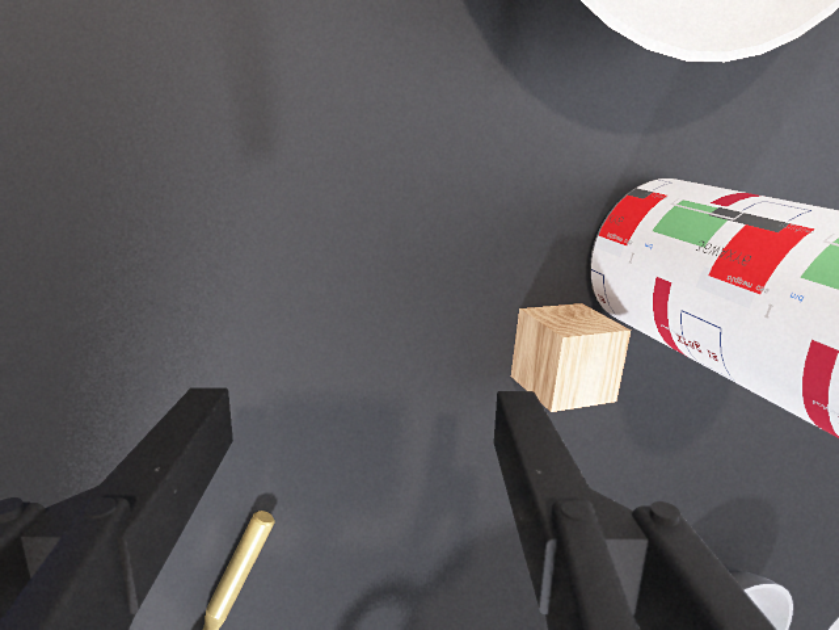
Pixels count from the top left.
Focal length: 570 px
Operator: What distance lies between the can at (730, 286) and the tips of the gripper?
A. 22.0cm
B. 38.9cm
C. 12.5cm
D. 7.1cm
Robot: C
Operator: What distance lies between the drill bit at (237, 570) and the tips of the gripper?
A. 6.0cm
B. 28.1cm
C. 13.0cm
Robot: C
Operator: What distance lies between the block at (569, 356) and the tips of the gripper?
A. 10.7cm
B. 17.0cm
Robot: A
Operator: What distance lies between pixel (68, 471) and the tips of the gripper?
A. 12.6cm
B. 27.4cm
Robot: A
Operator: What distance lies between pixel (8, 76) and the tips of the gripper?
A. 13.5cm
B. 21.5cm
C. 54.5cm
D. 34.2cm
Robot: A
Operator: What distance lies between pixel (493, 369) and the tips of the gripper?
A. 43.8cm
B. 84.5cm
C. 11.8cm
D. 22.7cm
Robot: C
